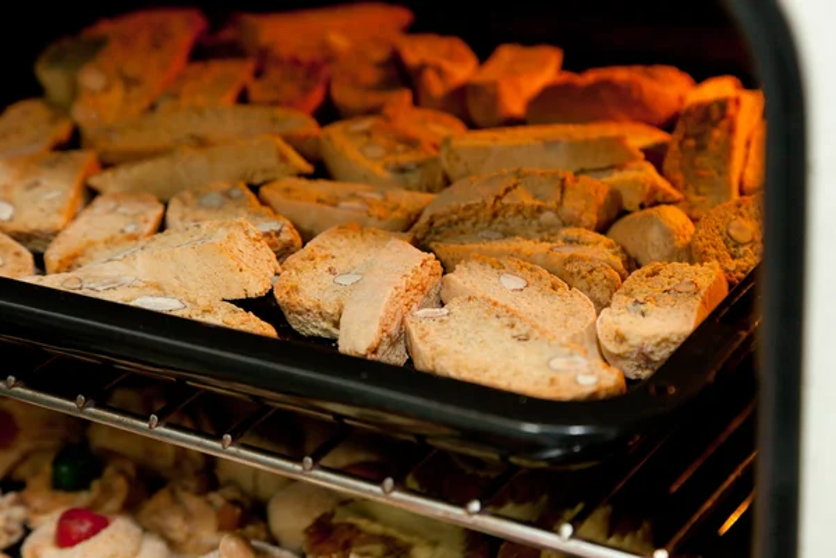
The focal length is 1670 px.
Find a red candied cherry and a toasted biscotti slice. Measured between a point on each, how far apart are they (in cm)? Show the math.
Red candied cherry: at (78, 526), depth ~ 59.4 cm
Toasted biscotti slice: at (155, 300), depth ~ 54.4 cm
Difference in the image plane ~ 8.8 cm
Depth difference = 59.4 - 54.4 = 5.0 cm
Distance = sqrt(difference in the image plane**2 + depth difference**2) = sqrt(8.8**2 + 5.0**2) = 10.1 cm
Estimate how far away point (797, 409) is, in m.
0.414
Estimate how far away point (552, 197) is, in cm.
58.1
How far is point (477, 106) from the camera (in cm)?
67.9
